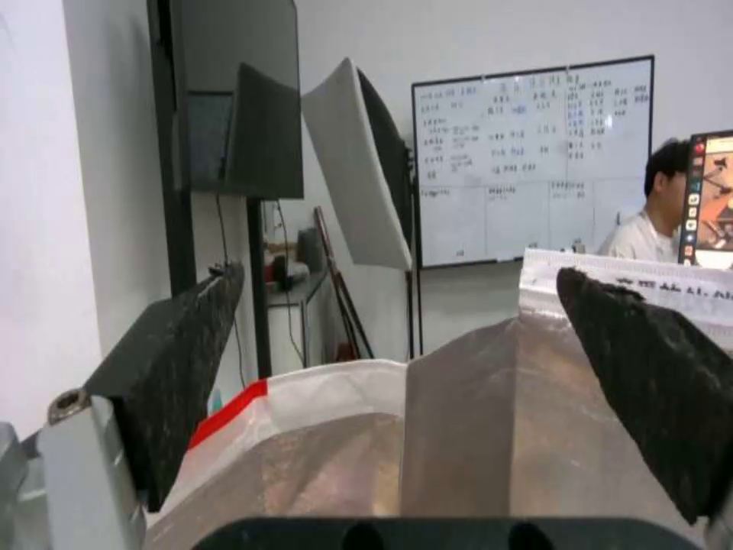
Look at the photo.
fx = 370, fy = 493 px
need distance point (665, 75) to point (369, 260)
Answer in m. About 2.478 m, straight-line.
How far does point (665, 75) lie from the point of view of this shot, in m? About 2.676 m.
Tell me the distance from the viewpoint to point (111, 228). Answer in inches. It's 28.1 in away.
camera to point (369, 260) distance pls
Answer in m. 1.991 m or so.
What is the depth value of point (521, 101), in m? Depth: 2.657 m.
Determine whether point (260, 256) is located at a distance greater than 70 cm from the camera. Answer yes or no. Yes.
